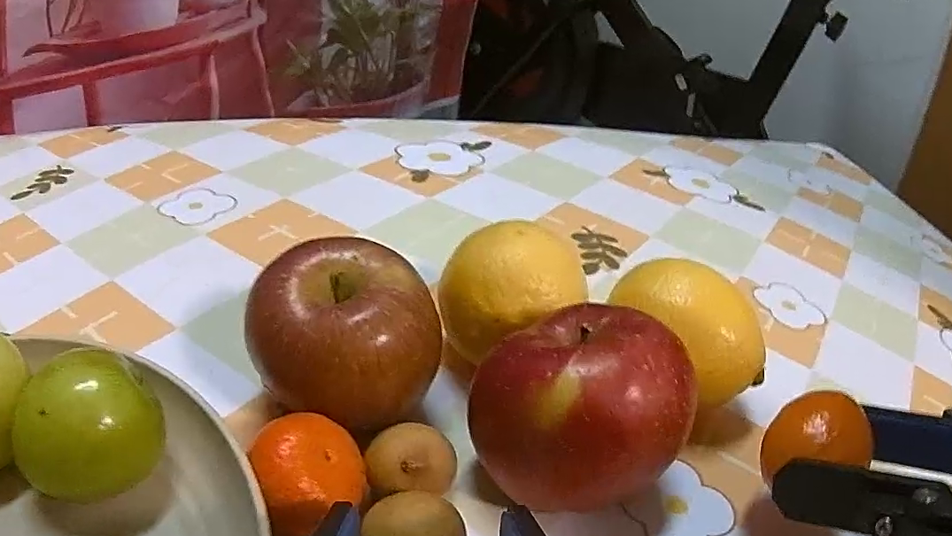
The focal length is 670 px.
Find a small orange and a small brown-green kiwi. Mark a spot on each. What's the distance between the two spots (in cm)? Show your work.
Small orange: pixel (308, 466), depth ≈ 17.8 cm
Small brown-green kiwi: pixel (412, 533), depth ≈ 17.1 cm
Offset across the image ≈ 3.3 cm
Depth offset = 17.8 − 17.1 = 0.7 cm
Total distance = √(offset across the image² + depth offset²) = √(3.3² + 0.7²) = 3.4 cm
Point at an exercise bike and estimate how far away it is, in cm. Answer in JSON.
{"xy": [535, 62], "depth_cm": 127.2}
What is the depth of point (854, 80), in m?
1.084
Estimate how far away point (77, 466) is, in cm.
16.6
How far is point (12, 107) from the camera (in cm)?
65.6
